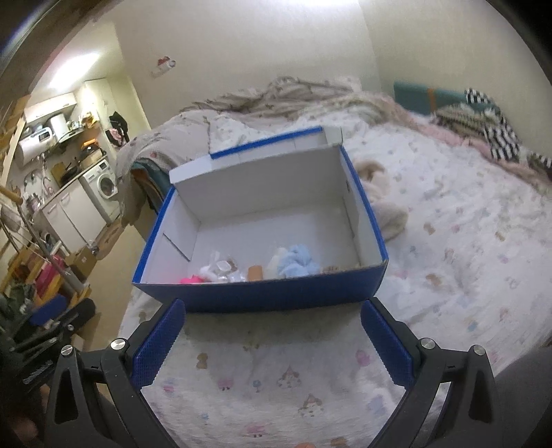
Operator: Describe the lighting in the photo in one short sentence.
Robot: The room is fairly evenly lit, with a bright ceiling light in the area at the back left.
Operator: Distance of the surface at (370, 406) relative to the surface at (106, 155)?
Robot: I'd say 360.2 centimetres.
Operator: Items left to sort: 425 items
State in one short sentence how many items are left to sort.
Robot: There are 425 items left to sort.
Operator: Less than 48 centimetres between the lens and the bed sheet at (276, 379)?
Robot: Yes.
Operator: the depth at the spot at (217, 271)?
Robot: 34.0 centimetres or so.
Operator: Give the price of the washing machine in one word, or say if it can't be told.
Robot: Unknown
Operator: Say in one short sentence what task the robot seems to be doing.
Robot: It seems to be picking up or putting away small soft items in an open box on a bed.
